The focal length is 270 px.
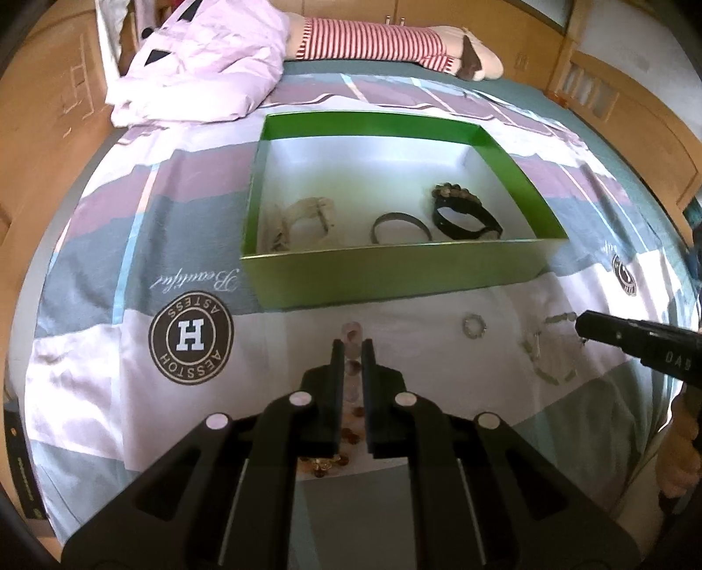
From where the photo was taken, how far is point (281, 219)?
0.25 meters

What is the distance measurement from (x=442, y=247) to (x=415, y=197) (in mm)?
147

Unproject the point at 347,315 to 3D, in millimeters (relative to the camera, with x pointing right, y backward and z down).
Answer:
(-3, -215, 29)

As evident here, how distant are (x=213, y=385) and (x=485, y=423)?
18.5cm

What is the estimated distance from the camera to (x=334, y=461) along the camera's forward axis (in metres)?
0.15

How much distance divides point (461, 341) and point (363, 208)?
16.6cm

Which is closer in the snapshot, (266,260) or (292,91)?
(266,260)

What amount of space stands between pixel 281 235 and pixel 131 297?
0.15 m

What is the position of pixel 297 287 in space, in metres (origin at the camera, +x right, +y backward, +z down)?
(-0.038, -0.188, 0.006)

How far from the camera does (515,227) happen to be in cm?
26.5

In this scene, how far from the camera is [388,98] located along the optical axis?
479 millimetres

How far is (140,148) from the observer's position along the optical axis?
1.127 ft

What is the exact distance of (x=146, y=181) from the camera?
0.29m

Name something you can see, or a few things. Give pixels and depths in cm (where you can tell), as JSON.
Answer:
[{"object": "pale watch", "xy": [303, 219], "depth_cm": 26.5}, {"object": "dark bangle", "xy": [400, 227]}, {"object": "black band", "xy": [465, 219]}, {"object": "pale chain necklace", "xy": [544, 355]}, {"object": "green box", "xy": [395, 272], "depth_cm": 19.0}]

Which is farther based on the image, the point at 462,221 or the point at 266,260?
the point at 462,221

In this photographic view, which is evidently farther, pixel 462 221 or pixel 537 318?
pixel 462 221

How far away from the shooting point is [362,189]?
296 mm

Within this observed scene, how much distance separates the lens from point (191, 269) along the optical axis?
0.735ft
